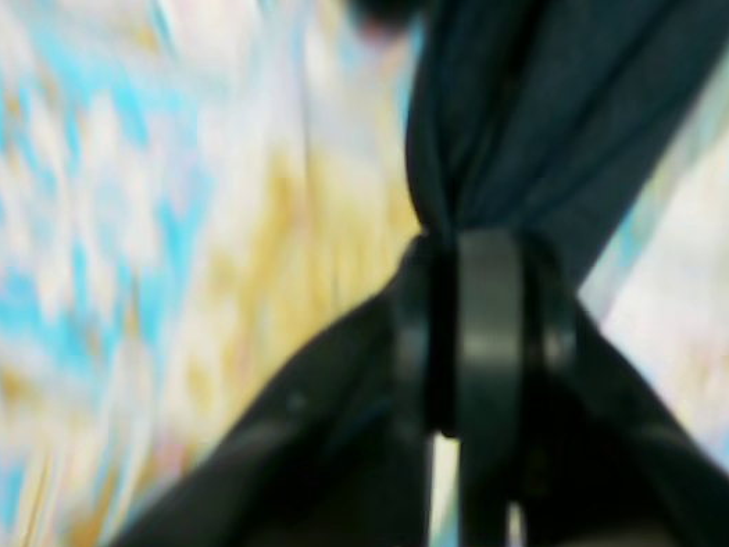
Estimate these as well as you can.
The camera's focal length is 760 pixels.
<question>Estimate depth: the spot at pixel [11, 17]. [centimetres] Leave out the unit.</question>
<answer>24.0</answer>
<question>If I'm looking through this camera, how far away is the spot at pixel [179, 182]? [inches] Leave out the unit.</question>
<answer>8.6</answer>
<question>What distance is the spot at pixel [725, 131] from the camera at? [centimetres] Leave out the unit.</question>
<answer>17.0</answer>
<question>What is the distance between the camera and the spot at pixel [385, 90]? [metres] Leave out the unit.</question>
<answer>0.198</answer>
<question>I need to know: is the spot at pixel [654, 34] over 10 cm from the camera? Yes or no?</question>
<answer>yes</answer>
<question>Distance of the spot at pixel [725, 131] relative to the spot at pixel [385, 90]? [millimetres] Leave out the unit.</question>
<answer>85</answer>
